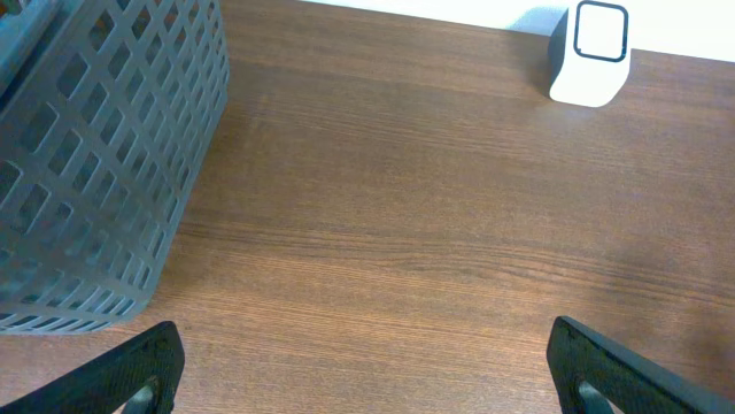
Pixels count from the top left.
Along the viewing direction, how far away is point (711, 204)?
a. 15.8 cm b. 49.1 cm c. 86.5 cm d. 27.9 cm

b

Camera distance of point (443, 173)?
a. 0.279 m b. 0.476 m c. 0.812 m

b

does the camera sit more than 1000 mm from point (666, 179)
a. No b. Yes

a

